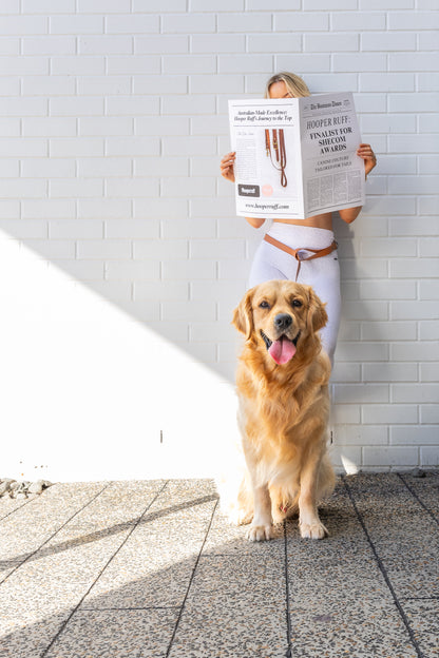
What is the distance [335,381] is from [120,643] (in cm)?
219

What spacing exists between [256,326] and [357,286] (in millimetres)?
1236

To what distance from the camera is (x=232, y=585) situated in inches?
75.6

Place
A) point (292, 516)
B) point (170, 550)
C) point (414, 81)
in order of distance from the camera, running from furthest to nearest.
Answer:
point (414, 81) > point (292, 516) > point (170, 550)

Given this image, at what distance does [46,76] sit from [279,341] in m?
2.21

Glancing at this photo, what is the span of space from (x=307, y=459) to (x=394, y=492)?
79 centimetres

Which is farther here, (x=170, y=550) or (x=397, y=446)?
(x=397, y=446)

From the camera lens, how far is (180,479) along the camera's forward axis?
11.5 feet

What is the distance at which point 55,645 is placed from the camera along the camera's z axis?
5.11 ft

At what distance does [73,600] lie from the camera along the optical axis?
6.07 feet

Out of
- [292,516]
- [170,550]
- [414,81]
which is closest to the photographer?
[170,550]

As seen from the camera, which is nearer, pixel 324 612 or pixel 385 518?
pixel 324 612

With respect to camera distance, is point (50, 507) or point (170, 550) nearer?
point (170, 550)

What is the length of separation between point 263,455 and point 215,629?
0.92 meters

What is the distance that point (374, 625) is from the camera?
160 centimetres

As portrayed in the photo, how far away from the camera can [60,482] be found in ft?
11.6

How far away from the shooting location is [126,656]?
1.49 meters

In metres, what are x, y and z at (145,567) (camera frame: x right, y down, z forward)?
(-0.25, 0.81, 2.12)

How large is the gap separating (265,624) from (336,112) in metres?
2.23

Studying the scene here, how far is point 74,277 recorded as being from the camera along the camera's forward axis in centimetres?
355

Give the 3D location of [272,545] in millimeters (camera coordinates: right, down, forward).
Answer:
(196, 800, 2318)

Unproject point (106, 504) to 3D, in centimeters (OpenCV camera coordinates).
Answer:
(-54, 84, 301)

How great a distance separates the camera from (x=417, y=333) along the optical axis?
11.5 feet
